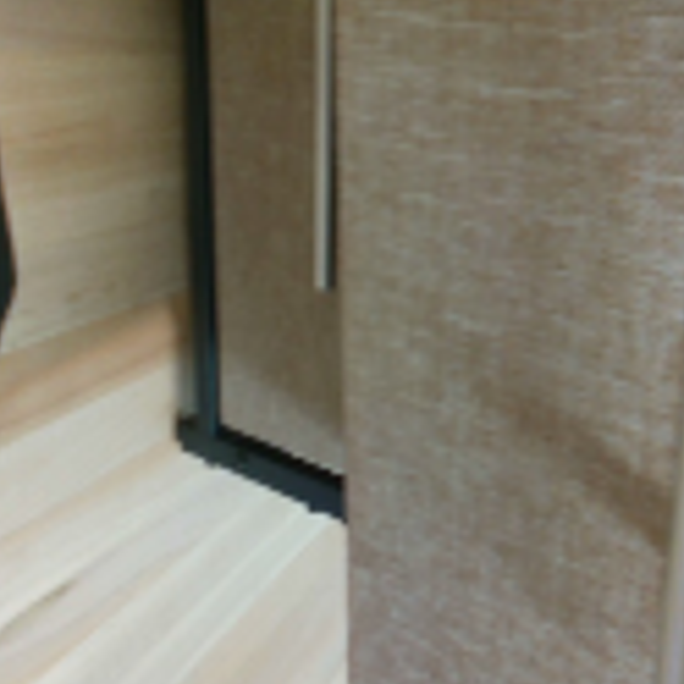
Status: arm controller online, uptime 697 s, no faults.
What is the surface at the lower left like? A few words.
Pale, light-toned wood

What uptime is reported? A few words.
697 s

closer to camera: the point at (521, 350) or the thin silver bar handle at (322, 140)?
point at (521, 350)

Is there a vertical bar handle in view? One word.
Yes

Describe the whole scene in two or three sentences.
A brownish panel with a woven, fabric-like texture fills the right side of the view. Behind it is a similar panel with a dark frame and a slim vertical handle. Pale wood-look surfaces cover the left side, and a dark object is just visible at the left edge.

